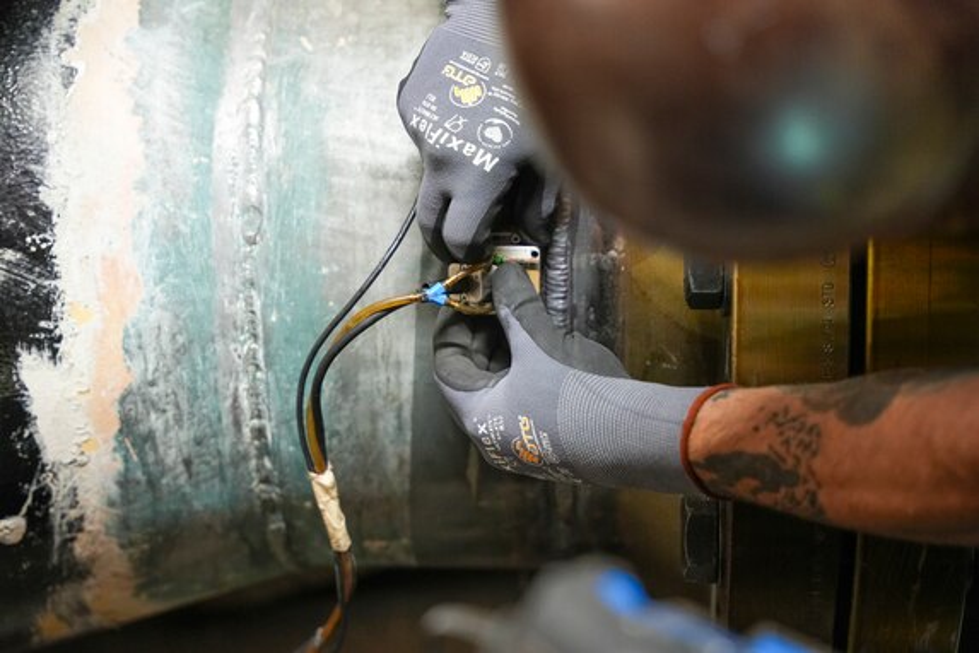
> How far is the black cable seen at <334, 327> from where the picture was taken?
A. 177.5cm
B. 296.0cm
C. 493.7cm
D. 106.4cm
D
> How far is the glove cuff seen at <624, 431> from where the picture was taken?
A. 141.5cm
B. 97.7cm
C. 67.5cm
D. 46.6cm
B
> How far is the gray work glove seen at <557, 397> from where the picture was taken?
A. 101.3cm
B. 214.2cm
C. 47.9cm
A
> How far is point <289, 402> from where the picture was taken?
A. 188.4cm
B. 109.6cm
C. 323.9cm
B
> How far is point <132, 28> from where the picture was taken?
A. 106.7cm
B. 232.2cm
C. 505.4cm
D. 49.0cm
A
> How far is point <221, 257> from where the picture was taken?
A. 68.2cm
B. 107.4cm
B
